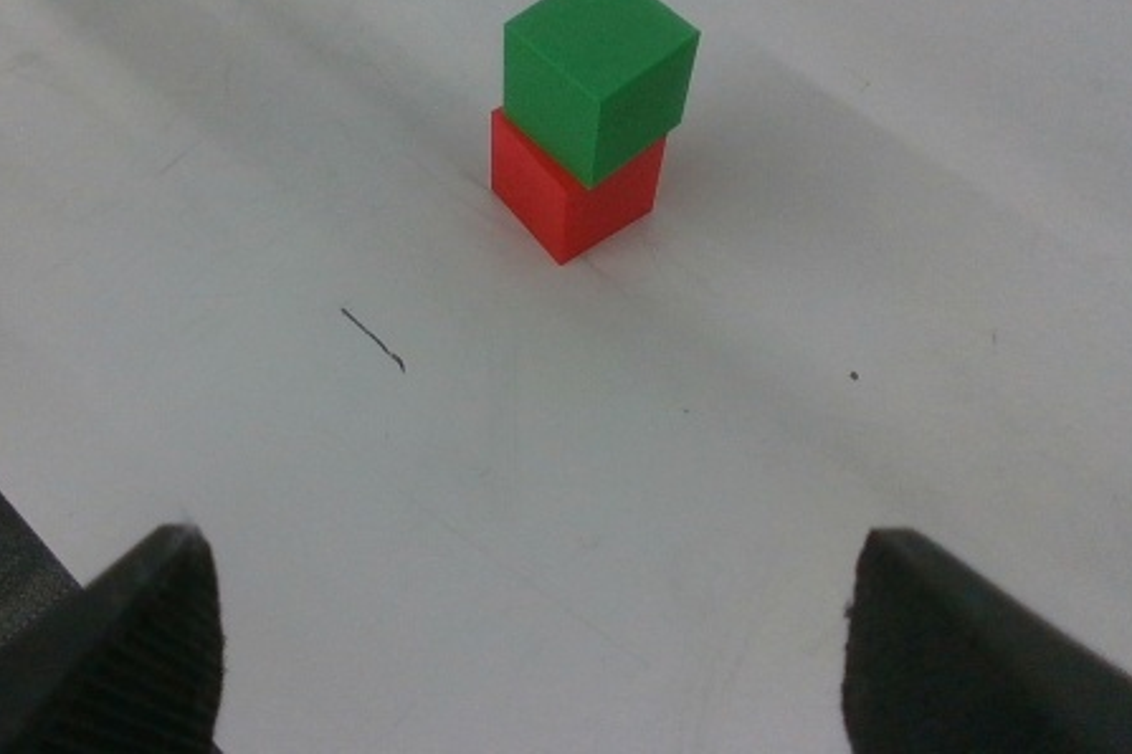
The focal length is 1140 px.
The physical width of the green cube @ column 598, row 46 comes out to 6.9 cm.
